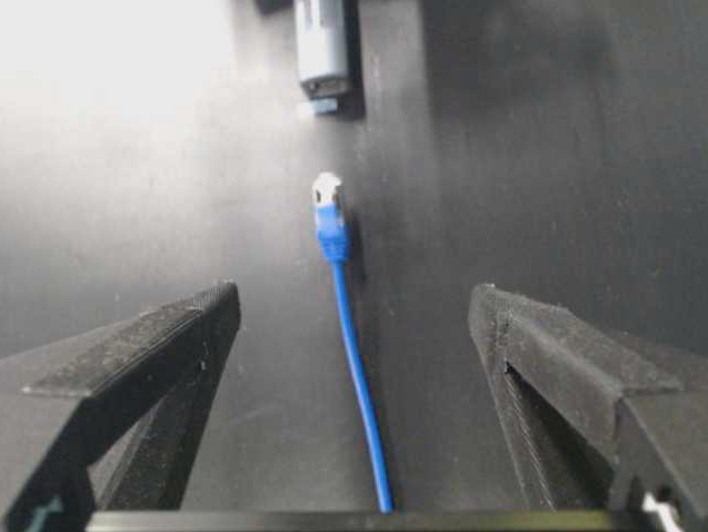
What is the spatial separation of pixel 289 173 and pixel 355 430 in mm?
113

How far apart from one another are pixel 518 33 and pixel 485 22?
1.6 cm

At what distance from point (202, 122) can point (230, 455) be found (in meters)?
0.15

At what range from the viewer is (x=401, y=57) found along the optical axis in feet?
1.07

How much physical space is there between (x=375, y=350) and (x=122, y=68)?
0.585 feet

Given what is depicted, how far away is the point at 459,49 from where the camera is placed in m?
0.32

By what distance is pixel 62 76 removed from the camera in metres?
0.34

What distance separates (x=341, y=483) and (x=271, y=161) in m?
0.14

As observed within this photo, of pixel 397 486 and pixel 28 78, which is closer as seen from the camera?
pixel 397 486

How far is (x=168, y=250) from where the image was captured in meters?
0.31

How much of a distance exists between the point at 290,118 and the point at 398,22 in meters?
0.07

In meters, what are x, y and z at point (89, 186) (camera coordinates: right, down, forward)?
(-0.119, -0.036, 0.324)

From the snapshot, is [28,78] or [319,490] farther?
[28,78]

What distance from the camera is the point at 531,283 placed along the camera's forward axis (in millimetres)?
292

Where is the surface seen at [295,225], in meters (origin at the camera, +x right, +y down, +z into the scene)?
(-0.025, -0.017, 0.309)

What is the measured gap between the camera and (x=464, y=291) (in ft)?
0.97

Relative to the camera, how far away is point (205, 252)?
1.017ft

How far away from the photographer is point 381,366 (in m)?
0.29

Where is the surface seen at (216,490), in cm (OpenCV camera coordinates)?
(-5.4, 8.8, 28.3)

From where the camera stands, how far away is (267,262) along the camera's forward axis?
0.31 metres
